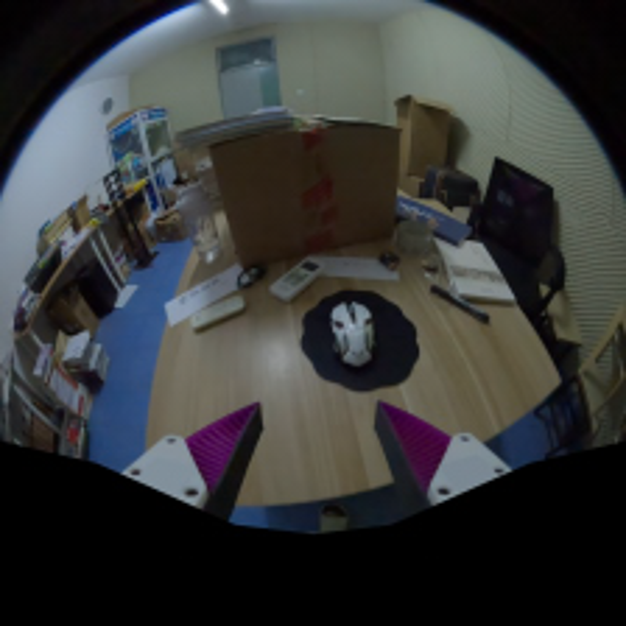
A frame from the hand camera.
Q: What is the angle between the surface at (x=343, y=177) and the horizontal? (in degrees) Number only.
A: 89
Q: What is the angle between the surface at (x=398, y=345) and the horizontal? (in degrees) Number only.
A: 1
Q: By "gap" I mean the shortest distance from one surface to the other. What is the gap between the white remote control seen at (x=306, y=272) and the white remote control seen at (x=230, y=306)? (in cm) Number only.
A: 6
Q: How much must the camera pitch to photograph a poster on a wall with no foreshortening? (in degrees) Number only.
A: 47
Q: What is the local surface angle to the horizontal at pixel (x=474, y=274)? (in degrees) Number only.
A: 1
